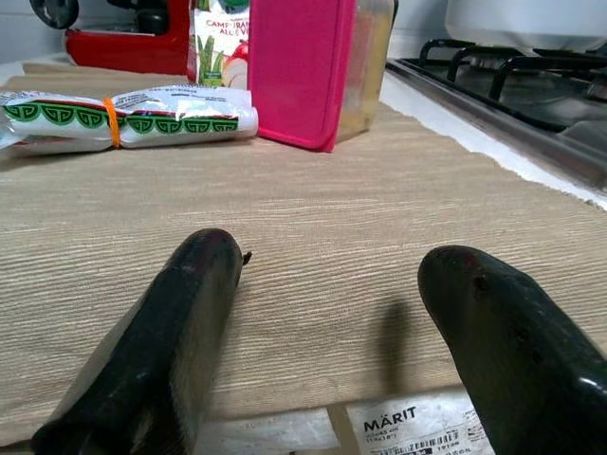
the spot at pixel (179, 216) camera distance = 5.5 inches
est. distance the spot at pixel (496, 195) to the spot at pixel (179, 216) = 5.3 inches
the spot at pixel (188, 276) or the spot at pixel (496, 195) farther away = the spot at pixel (496, 195)
Euclidean the spot at pixel (74, 177)–the spot at pixel (188, 276) = 4.8 inches
distance camera to the spot at pixel (529, 340) = 2.4 inches
the spot at pixel (338, 312) depth value = 4.9 inches
the spot at pixel (231, 411)/the spot at pixel (74, 177) farther from lens = the spot at pixel (74, 177)
Distance (the spot at pixel (231, 411), the spot at pixel (529, 340)) = 3.8 inches
